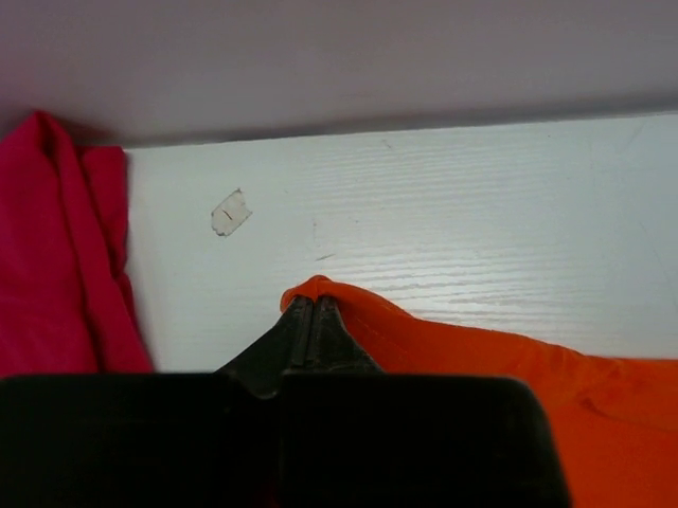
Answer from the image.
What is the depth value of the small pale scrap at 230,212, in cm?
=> ~27.3 cm.
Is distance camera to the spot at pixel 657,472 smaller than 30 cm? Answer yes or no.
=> Yes.
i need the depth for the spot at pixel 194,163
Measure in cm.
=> ~28.2 cm.
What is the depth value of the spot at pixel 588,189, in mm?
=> ~243 mm.
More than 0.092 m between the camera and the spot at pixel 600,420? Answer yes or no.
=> Yes.
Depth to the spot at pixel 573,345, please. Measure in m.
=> ~0.231 m.
